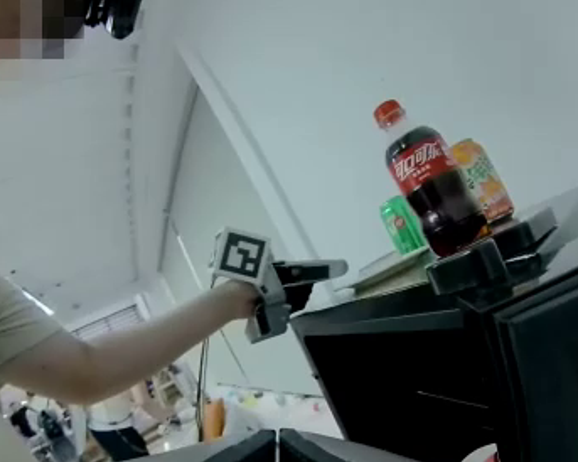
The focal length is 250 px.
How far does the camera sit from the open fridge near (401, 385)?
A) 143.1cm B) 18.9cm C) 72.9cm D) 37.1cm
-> D) 37.1cm
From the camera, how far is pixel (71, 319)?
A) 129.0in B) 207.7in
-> A) 129.0in
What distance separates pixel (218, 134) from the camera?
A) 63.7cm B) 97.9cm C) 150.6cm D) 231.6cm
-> C) 150.6cm
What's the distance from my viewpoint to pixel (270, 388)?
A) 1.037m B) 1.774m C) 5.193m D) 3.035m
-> B) 1.774m
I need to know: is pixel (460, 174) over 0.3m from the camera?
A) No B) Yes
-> A) No
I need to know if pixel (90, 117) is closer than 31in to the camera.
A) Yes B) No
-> B) No
